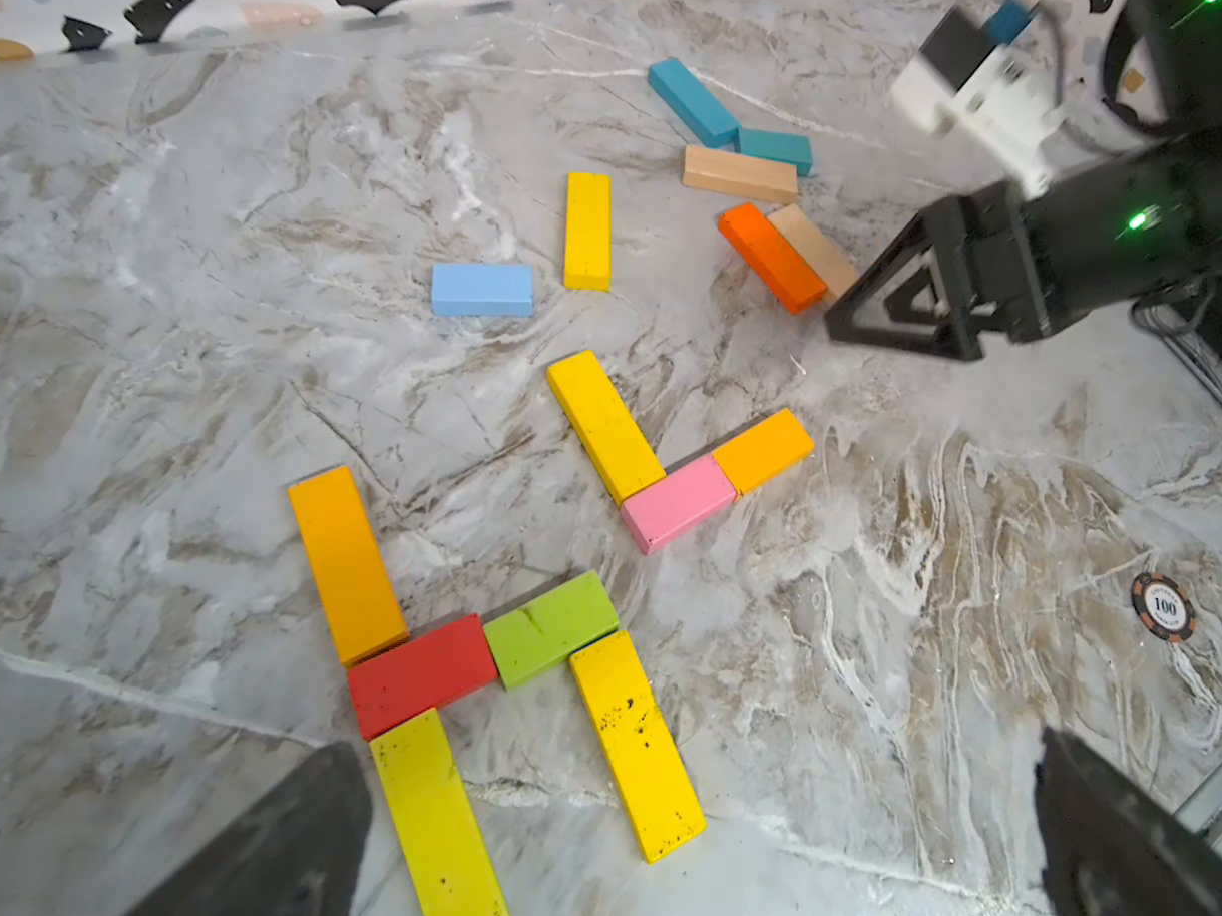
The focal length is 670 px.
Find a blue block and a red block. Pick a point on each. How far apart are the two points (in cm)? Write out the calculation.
Blue block: pixel (693, 104), depth: about 54.2 cm
Red block: pixel (419, 676), depth: about 30.7 cm
Offset in the image plane: about 35.8 cm
Depth offset = 54.2 - 30.7 = 23.5 cm
Distance = sqrt(offset in the image plane^2 + depth offset^2) = sqrt(35.8^2 + 23.5^2) = 42.8 cm
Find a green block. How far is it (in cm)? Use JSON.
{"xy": [565, 618], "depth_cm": 33.1}
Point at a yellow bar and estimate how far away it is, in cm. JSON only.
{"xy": [459, 894], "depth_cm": 27.3}
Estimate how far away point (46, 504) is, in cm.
32.6
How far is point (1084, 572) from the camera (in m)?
0.416
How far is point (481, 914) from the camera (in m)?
0.272
